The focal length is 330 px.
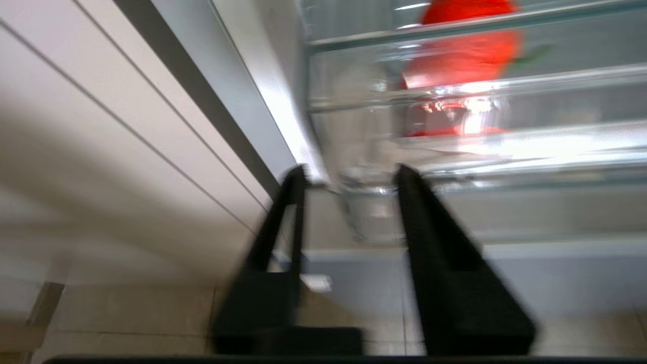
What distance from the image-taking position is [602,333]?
2.863 feet

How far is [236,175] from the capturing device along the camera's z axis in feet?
1.10

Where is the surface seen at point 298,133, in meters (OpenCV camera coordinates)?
(-0.018, -0.037, 0.246)

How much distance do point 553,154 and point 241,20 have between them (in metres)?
0.25

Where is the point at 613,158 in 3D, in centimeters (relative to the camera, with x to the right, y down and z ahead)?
(22.6, -1.9, 25.2)

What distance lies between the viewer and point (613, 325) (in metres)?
0.87

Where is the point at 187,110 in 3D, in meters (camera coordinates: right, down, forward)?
(-0.101, -0.054, 0.244)

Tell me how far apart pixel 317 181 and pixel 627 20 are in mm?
267

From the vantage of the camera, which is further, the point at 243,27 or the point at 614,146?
the point at 614,146

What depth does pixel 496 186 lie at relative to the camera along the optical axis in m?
0.28

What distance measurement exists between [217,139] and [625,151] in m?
0.32

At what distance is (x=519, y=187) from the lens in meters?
0.28

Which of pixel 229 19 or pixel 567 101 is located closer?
pixel 229 19

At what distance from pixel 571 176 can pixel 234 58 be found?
0.902ft

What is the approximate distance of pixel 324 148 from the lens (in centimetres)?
26.4

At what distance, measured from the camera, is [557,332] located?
0.89 m

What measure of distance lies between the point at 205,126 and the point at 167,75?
5.7cm

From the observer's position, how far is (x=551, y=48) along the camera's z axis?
0.24 meters

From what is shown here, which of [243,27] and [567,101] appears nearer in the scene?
[243,27]

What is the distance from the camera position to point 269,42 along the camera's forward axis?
0.17 meters

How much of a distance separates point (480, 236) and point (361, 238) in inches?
3.84
